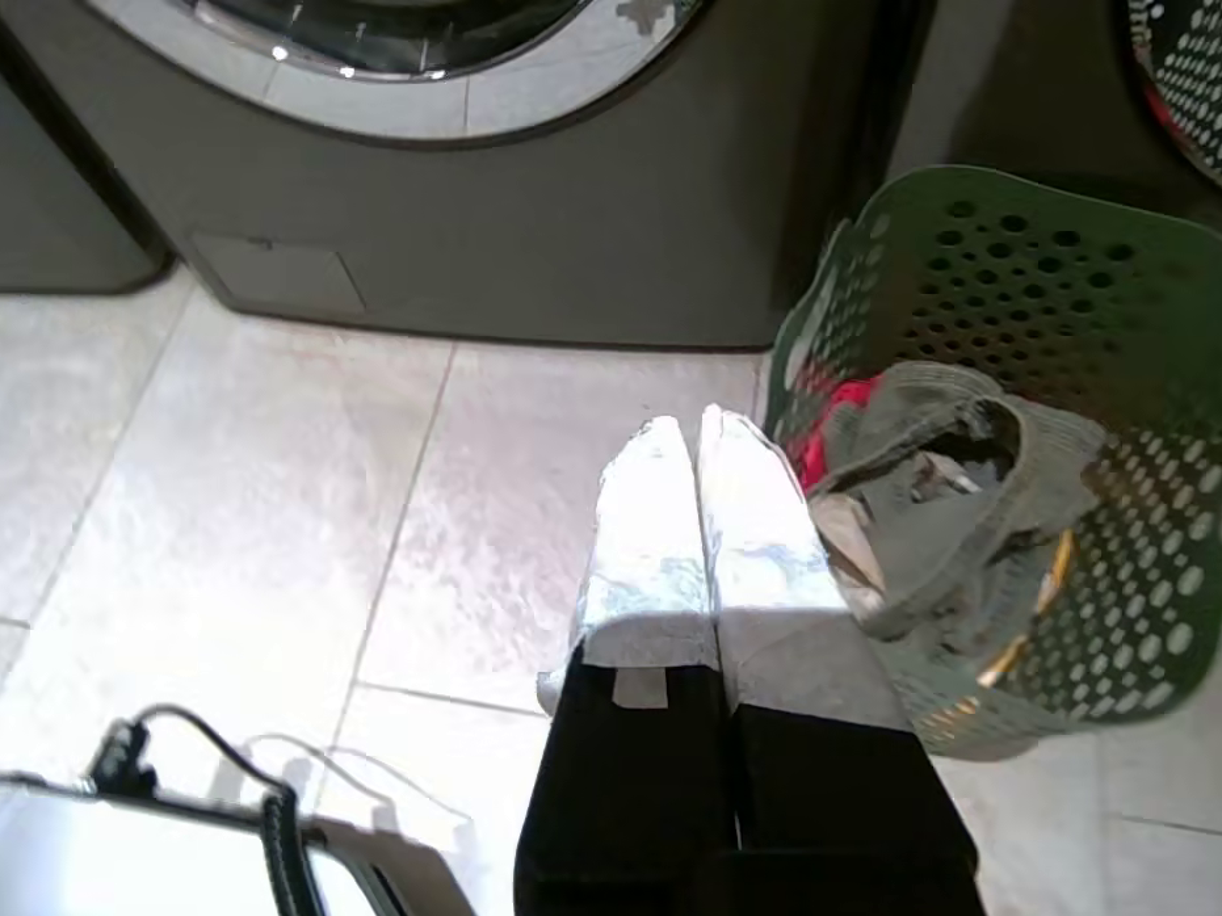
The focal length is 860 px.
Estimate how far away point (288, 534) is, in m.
0.856
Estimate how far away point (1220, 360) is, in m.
0.620
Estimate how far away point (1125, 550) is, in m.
0.644
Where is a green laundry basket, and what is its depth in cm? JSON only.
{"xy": [1017, 280], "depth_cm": 69.6}
